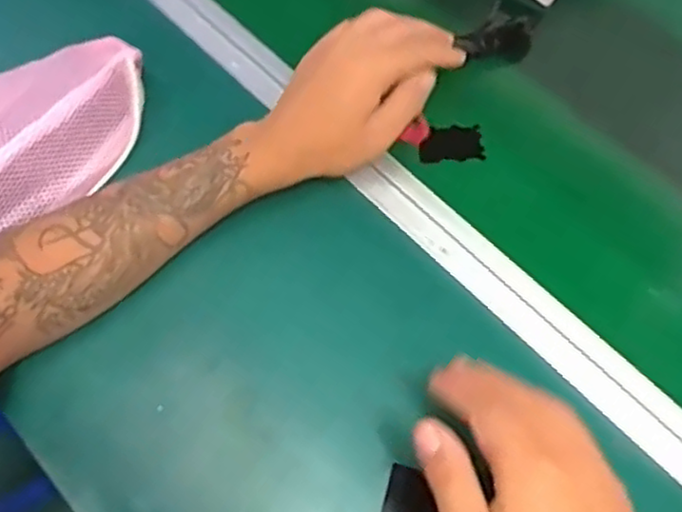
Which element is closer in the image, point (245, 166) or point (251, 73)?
point (245, 166)

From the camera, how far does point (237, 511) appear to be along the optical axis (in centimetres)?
44.3

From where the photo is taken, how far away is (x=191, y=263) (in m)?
0.499

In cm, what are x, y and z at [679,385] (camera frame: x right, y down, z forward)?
(45.0, 17.2, 102.3)

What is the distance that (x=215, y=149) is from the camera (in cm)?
49.2

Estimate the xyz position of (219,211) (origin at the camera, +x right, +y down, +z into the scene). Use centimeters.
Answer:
(-8.7, -3.2, 49.4)

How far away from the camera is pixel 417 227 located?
53.5 cm

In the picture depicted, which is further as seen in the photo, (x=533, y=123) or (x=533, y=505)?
(x=533, y=123)

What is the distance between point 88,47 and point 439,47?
27.6cm

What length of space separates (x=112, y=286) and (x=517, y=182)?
0.445 m

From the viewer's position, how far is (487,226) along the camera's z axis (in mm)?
752

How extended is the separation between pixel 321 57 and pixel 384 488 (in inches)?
11.68

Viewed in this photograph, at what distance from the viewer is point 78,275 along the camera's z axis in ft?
1.420

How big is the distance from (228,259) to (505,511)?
0.822 ft

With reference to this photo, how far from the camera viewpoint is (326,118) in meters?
0.489

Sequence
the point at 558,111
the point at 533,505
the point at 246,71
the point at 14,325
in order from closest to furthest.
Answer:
the point at 533,505 → the point at 14,325 → the point at 246,71 → the point at 558,111

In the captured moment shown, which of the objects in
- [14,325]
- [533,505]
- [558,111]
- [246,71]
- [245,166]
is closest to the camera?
[533,505]

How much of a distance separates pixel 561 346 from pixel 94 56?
16.41 inches

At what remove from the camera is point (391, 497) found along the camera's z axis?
0.462 meters

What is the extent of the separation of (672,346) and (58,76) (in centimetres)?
87.5

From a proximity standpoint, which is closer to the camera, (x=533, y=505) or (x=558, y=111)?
(x=533, y=505)

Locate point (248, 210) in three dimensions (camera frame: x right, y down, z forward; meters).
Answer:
(-0.069, -0.034, 0.514)

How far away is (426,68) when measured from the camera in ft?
1.666
